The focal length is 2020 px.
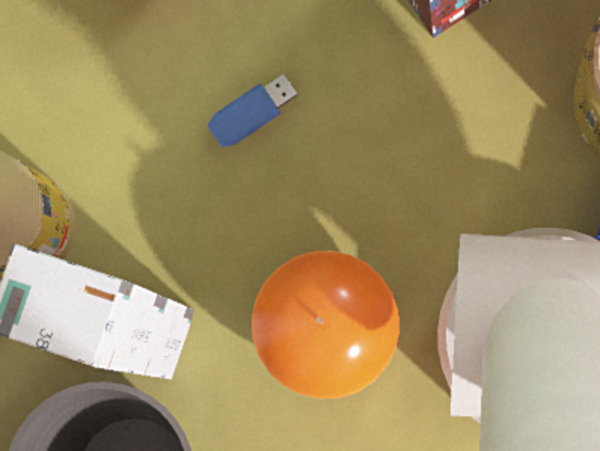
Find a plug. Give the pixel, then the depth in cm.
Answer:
[251,110], 96.3 cm

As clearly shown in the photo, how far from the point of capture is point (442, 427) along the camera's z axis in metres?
0.95

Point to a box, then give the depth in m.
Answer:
(88,316), 0.767 m

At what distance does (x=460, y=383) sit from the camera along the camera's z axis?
824 mm

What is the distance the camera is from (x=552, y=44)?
37.93 inches

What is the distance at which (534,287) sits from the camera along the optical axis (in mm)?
813

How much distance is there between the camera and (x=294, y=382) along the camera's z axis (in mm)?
911

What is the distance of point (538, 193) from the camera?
0.96 m
